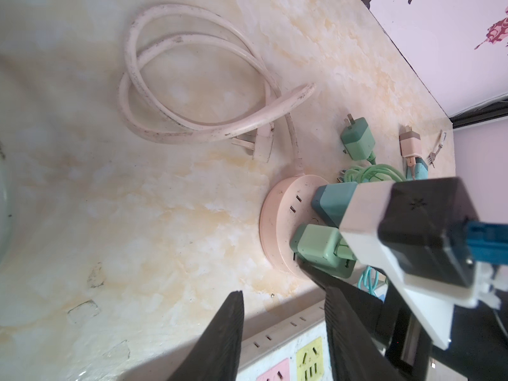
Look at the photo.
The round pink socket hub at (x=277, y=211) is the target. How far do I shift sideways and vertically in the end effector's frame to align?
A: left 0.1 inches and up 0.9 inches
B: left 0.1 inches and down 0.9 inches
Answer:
B
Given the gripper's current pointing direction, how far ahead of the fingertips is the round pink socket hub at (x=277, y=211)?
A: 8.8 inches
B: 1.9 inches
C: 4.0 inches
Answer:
C
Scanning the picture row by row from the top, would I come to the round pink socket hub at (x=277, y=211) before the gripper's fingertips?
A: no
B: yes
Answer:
B
